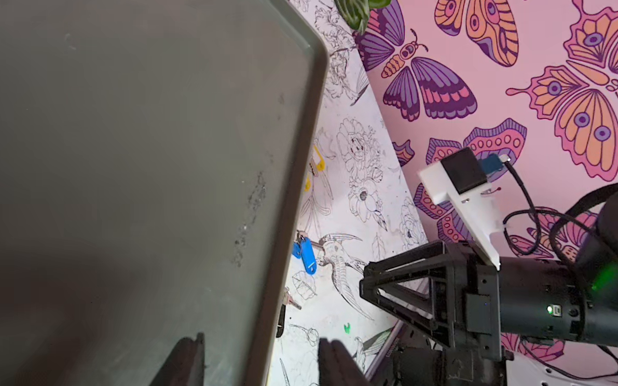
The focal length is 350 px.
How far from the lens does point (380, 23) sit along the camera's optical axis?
2.402ft

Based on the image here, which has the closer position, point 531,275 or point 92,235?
point 92,235

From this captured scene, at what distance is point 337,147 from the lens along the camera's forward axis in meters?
0.585

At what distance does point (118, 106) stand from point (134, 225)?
0.132 feet

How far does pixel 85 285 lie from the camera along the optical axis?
10.0cm

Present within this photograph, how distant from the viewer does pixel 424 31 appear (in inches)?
27.21

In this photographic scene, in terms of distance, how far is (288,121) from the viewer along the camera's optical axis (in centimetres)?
18.1

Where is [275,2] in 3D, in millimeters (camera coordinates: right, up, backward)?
(-20, 101, -187)

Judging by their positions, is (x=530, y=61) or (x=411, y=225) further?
(x=411, y=225)

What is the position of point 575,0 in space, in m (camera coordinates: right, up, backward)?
(0.403, 0.279, -0.566)

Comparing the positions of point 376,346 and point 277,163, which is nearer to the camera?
point 277,163

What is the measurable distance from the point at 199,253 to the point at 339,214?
0.432 meters

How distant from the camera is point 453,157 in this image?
0.301 m

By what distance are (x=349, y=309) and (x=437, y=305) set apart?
238 mm

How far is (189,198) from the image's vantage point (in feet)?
0.430

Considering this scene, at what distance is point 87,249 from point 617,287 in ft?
1.051

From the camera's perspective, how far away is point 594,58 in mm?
580

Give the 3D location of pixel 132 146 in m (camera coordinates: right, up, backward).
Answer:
(-0.063, 0.016, -0.117)

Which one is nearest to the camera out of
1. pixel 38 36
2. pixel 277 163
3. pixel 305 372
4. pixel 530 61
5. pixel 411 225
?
pixel 38 36

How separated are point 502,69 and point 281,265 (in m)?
0.646

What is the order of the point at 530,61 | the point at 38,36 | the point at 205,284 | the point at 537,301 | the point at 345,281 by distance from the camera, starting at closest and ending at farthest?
the point at 38,36, the point at 205,284, the point at 537,301, the point at 345,281, the point at 530,61

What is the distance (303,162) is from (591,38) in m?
0.620

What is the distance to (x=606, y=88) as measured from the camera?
1.923 feet
